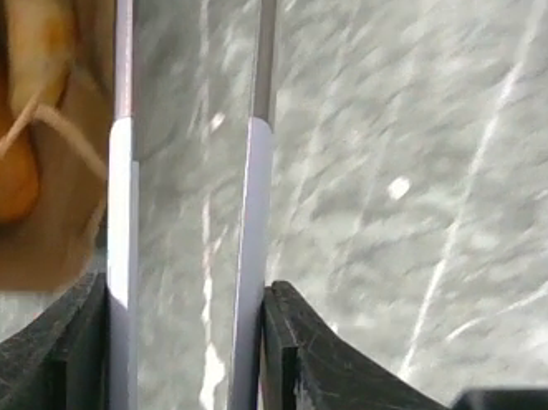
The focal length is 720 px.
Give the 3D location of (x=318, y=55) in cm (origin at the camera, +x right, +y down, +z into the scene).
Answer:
(1.8, -6.3, 30.4)

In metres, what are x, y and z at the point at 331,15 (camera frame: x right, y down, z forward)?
(0.023, -0.078, 0.297)

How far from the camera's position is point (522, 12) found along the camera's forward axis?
240 mm

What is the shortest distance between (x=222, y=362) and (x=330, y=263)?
0.299 feet

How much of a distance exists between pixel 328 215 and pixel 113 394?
7.32 inches

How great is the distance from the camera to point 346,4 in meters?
0.292

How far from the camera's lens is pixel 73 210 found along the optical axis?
17.75 inches

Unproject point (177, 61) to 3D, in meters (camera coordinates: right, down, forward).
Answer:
(-0.051, -0.075, 0.374)

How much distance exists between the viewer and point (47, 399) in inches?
3.59

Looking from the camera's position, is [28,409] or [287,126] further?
[287,126]

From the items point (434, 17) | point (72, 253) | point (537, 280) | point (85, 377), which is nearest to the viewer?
point (85, 377)

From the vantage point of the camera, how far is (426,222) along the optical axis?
0.884ft

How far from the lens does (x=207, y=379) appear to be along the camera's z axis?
36.8 centimetres

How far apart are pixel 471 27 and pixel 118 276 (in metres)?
0.171

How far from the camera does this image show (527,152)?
24.0cm

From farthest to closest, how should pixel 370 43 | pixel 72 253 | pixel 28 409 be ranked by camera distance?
pixel 72 253 > pixel 370 43 > pixel 28 409

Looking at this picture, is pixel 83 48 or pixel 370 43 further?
pixel 83 48

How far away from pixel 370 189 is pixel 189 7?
147mm

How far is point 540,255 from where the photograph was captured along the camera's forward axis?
0.239 meters

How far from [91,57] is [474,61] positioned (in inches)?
9.79

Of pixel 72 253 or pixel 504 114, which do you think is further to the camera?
pixel 72 253

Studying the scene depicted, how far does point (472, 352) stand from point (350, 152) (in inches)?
3.55

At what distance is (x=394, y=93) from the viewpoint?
277 millimetres
